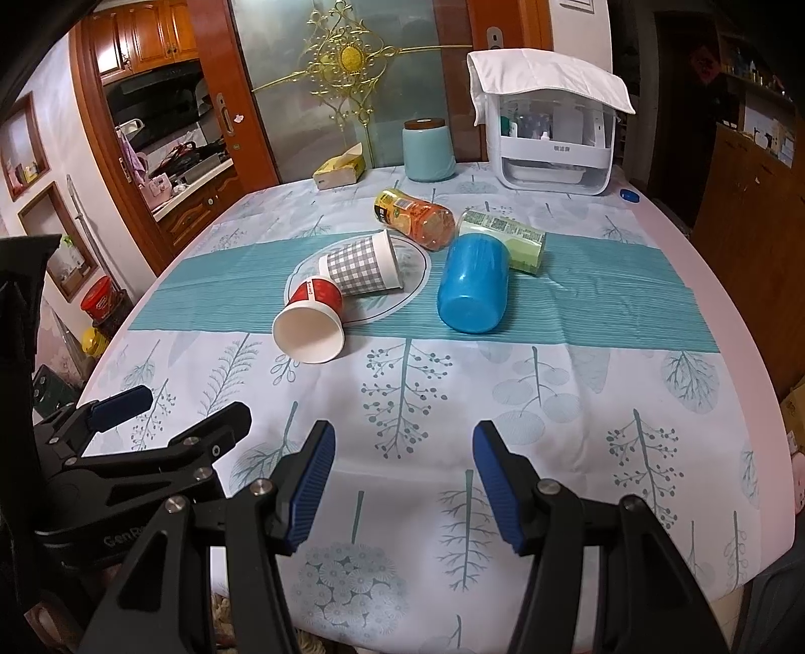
Suppose a gust pushed the red paper cup at column 308, row 330 rightward in the camera's view. Would that bring it nearer to the green packet at column 524, row 241 side to side?
Yes.
Suppose a light puff of air blows the grey checked paper cup at column 361, row 266 slightly toward the camera's left. Do the grey checked paper cup at column 361, row 266 and the green packet at column 524, row 241 end up closer together or further apart?
Further apart.
In the camera image, which way should you move to go from the blue plastic cup at column 473, row 289 toward the red paper cup at column 308, row 330, right or left?
Left.
After applying np.flipud to the image, which would appear higher, the red paper cup at column 308, row 330 or the orange juice bottle at column 428, row 223?
The red paper cup.
